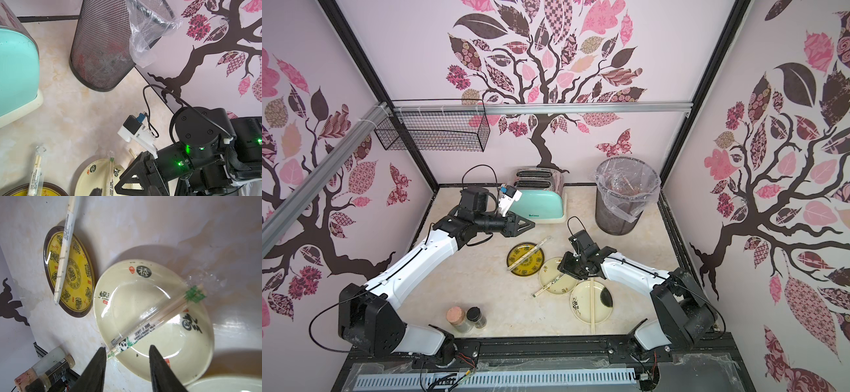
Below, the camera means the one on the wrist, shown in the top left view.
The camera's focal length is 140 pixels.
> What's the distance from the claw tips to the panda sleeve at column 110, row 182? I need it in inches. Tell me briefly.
I estimate 10.3 inches.
